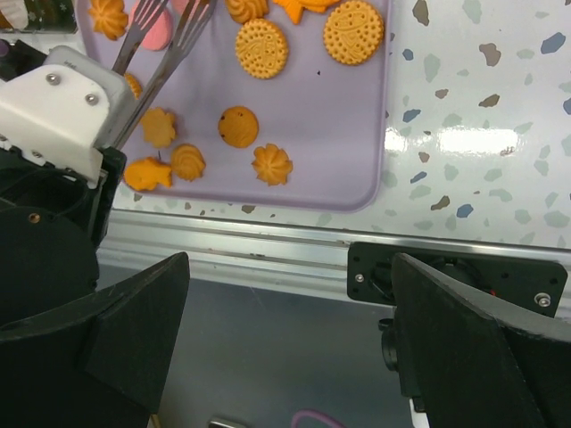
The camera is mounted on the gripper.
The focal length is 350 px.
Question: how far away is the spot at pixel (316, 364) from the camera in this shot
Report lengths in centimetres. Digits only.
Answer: 46.1

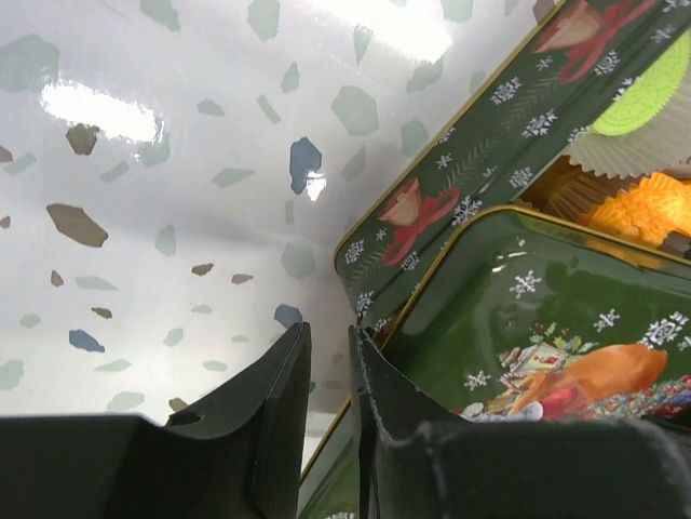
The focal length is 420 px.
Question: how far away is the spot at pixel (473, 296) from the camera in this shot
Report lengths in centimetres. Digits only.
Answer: 12.0

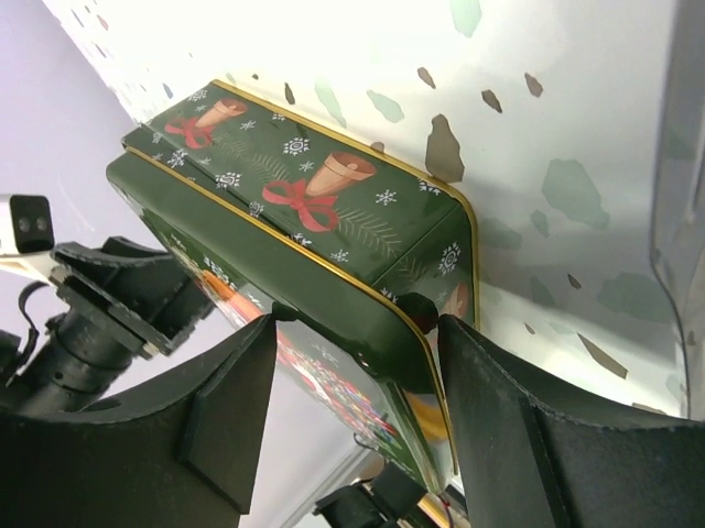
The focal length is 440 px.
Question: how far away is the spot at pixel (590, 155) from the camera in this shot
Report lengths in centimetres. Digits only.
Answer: 8.9

